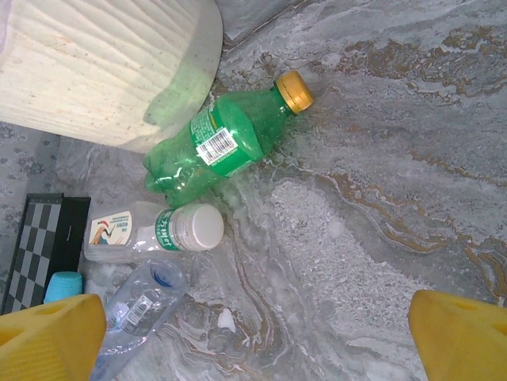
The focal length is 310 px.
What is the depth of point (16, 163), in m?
0.62
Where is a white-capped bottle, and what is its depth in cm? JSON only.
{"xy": [122, 234], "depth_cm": 28.8}
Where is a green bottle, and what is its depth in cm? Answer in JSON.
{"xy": [230, 136], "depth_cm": 23.4}
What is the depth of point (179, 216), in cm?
26.2
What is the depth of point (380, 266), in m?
0.20
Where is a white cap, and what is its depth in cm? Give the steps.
Location: (200, 222)
Edge pixels: (177, 227), (223, 227)
Span in pixels = 223 − 177 = 46 px
True span ≈ 4.1 cm
Distance from the camera = focal length × true span ÷ span in pixels = 310 × 4.1 ÷ 46 = 27.6 cm
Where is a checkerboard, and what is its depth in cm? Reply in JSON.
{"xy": [48, 248], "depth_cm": 45.6}
